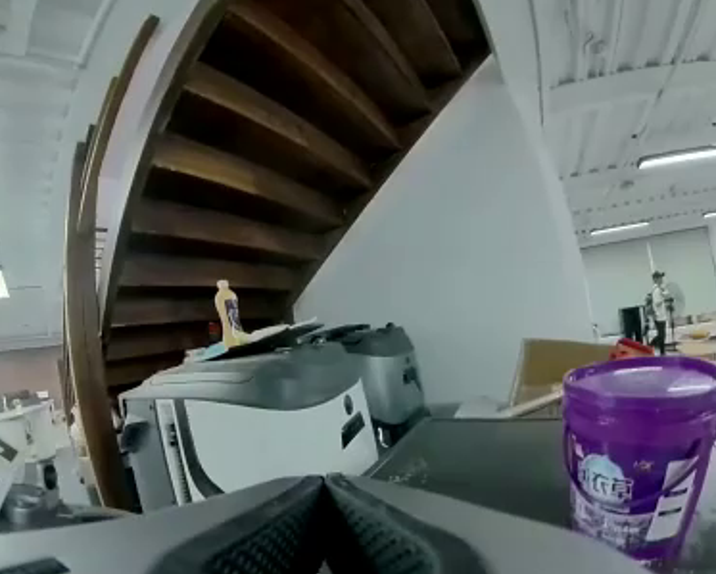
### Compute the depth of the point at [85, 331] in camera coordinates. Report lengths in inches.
40.1 inches

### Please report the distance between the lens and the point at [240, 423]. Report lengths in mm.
488 millimetres

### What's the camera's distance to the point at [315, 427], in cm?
54.7 centimetres

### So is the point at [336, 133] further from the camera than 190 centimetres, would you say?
No

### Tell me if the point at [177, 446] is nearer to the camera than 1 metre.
Yes

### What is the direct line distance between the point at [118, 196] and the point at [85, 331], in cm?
68.0 centimetres

